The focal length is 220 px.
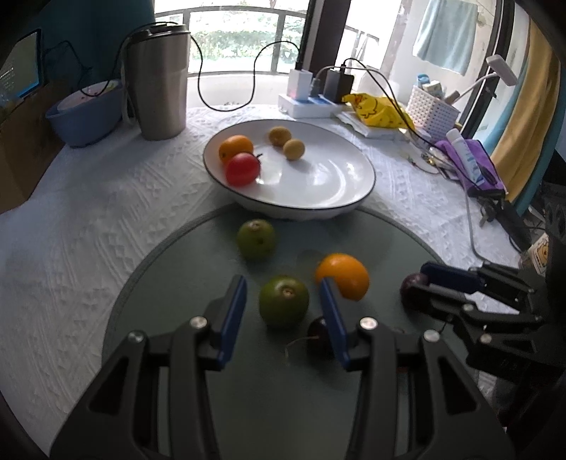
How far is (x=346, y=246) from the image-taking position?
17.9 cm

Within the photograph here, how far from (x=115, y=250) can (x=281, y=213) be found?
0.468ft

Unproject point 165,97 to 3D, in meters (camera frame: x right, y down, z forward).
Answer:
(-0.148, -0.167, 0.209)

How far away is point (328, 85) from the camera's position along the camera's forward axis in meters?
0.354

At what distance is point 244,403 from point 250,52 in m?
2.068

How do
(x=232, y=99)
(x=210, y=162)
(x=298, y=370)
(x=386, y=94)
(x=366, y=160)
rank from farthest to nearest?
(x=232, y=99)
(x=386, y=94)
(x=366, y=160)
(x=210, y=162)
(x=298, y=370)

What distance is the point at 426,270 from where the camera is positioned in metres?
0.148

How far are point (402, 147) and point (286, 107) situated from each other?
229 mm

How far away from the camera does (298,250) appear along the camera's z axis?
0.555 feet

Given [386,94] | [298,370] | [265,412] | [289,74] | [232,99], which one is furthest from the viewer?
[232,99]

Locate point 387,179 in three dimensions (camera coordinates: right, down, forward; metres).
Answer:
(0.142, -0.065, 0.261)

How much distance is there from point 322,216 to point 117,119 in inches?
14.09

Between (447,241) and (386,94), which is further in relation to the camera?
(386,94)

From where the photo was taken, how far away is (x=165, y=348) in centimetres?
6.6

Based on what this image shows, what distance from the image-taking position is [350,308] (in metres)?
0.087

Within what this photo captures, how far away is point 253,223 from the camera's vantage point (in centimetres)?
14.6

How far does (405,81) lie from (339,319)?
2.449m

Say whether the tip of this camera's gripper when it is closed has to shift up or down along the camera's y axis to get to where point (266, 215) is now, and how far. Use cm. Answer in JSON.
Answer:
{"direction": "up", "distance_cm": 4.6}

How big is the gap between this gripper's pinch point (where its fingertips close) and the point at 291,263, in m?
0.033

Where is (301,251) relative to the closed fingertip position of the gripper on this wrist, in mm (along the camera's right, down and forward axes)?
(16, -16, 39)

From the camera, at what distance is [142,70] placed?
0.544 feet

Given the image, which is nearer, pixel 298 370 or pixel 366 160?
pixel 298 370

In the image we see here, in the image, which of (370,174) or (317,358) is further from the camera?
(370,174)

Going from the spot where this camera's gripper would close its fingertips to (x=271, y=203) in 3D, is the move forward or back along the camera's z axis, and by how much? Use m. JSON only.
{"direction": "forward", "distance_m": 0.021}

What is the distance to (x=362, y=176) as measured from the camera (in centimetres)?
21.3

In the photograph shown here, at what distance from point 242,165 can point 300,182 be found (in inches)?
2.51

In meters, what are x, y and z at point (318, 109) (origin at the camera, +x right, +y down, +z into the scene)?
(0.067, -0.217, 0.349)
